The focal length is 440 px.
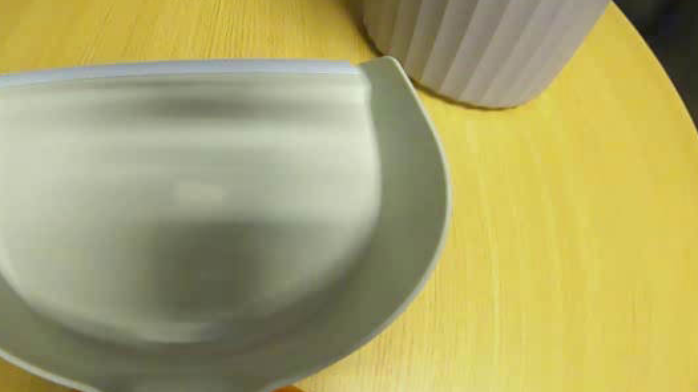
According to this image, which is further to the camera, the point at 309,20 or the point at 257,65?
the point at 309,20

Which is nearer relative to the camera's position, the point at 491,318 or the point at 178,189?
the point at 178,189

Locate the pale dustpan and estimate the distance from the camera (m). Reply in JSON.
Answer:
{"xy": [181, 201], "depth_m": 0.156}

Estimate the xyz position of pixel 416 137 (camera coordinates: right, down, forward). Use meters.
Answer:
(0.028, -0.025, 0.169)

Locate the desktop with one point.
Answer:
[590, 226]

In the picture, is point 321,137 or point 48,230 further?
point 321,137

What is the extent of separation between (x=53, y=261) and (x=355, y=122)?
0.466 ft

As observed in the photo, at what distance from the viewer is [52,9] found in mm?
249

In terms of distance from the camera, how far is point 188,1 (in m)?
0.27

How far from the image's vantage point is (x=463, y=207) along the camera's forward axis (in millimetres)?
235

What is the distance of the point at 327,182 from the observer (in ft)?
0.57

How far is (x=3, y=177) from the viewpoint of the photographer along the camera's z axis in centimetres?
13.3

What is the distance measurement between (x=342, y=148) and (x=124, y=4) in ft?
0.75

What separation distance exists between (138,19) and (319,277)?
0.24 meters

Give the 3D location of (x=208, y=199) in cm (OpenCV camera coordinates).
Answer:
(-5.5, 0.2, 16.0)

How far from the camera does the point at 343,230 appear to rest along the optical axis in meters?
0.17

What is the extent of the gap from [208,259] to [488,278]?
0.15 metres

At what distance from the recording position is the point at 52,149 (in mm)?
144

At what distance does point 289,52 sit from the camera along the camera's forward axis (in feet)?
0.86
